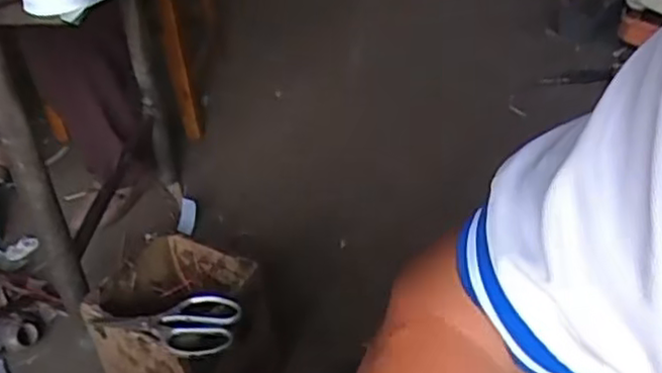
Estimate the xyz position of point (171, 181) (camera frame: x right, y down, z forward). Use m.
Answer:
(-0.361, -0.011, 1.535)

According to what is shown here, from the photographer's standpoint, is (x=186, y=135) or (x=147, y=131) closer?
(x=147, y=131)

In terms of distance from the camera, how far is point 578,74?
5.105 ft

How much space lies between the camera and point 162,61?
1.51 meters

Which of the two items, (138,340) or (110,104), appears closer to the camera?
(138,340)

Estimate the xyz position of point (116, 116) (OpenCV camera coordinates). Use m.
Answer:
(-0.444, -0.144, 1.399)

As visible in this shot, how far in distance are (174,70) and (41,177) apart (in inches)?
25.93

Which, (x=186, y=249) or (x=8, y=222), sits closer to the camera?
(x=186, y=249)

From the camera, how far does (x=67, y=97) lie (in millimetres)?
1325

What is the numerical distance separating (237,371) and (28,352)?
410 mm

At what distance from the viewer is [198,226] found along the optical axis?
1.43m

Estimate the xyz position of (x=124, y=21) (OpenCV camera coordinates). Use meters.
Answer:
(-0.424, -0.338, 1.386)

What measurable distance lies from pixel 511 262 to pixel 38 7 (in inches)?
25.08

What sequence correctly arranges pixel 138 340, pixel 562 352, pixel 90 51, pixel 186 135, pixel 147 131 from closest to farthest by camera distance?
1. pixel 562 352
2. pixel 138 340
3. pixel 90 51
4. pixel 147 131
5. pixel 186 135

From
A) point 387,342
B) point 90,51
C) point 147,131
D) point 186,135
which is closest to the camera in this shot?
point 387,342

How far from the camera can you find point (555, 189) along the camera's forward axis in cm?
28.9

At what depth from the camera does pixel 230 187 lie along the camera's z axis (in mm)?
1797

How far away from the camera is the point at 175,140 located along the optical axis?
159.3cm

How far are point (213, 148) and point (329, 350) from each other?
77.8 centimetres

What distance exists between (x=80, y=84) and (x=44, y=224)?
16.23 inches

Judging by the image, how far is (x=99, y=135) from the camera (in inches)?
54.97

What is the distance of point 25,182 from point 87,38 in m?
0.48

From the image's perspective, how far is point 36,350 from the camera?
118.9 centimetres
